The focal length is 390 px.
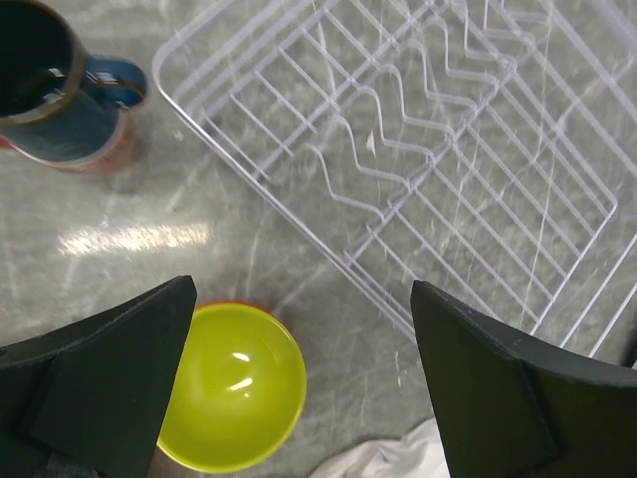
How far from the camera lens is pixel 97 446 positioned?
0.086m

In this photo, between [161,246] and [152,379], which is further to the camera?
[161,246]

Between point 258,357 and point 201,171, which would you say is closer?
point 258,357

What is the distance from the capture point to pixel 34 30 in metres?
0.202

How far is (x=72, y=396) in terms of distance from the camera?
77 mm

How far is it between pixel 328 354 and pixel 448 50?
33.1 centimetres

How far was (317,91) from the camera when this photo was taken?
14.45 inches

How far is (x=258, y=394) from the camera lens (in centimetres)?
30.2

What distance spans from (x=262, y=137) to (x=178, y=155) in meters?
0.075

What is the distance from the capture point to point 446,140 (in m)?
0.398

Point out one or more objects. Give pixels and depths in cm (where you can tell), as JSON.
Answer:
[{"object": "orange bowl", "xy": [240, 309], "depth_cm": 27.6}, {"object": "small dark-blue mug", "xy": [55, 95]}]

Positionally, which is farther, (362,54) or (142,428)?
(362,54)

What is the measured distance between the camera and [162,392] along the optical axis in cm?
12.1

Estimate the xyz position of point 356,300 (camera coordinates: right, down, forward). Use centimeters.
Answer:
(3.7, 5.5, 36.6)

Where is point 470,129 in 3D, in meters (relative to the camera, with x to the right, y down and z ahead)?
(0.160, -0.117, 0.405)

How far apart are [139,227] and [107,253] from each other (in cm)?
3.2

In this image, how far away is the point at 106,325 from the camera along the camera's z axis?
3.75 inches
